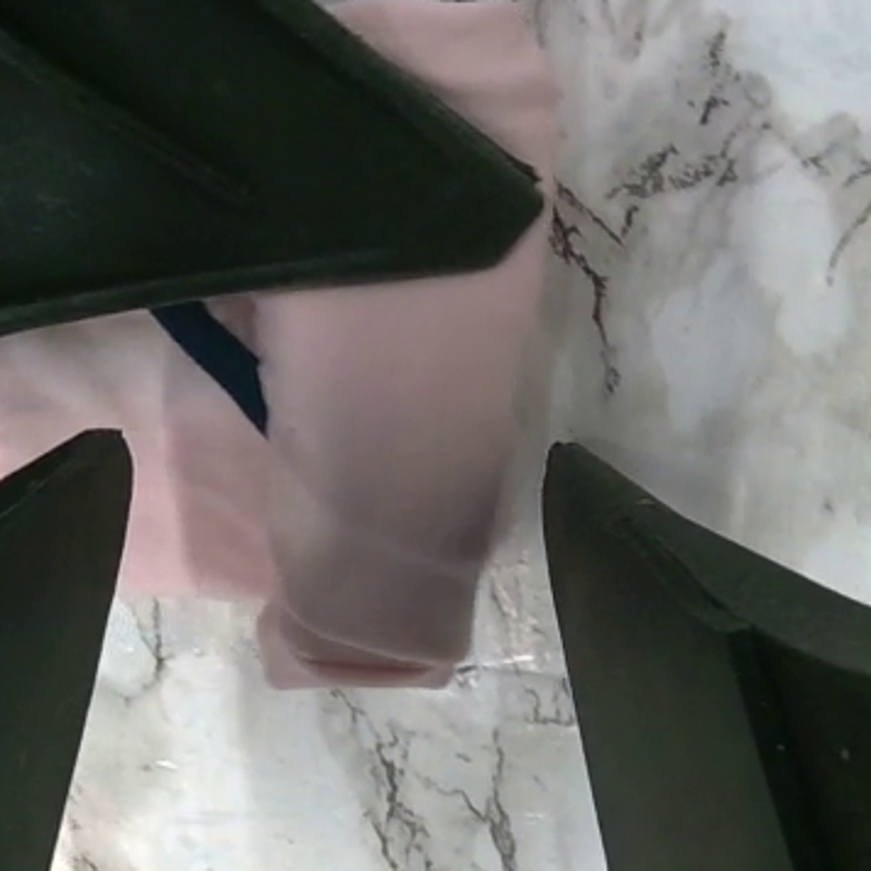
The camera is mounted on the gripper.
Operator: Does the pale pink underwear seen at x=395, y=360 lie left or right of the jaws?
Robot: Right.
